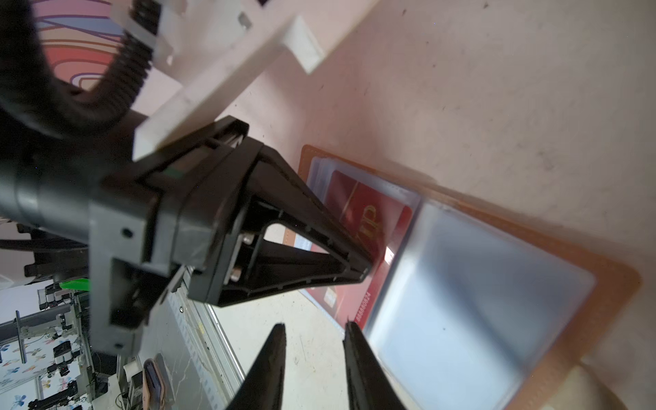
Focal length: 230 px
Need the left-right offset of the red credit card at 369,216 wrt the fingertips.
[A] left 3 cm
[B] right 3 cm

[B]

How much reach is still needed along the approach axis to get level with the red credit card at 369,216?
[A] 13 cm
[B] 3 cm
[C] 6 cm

[C]

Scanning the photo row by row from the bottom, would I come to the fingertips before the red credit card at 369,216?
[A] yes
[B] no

[A]

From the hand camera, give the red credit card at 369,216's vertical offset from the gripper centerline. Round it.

up 2 cm

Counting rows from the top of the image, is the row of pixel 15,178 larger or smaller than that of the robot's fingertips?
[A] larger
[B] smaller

[B]

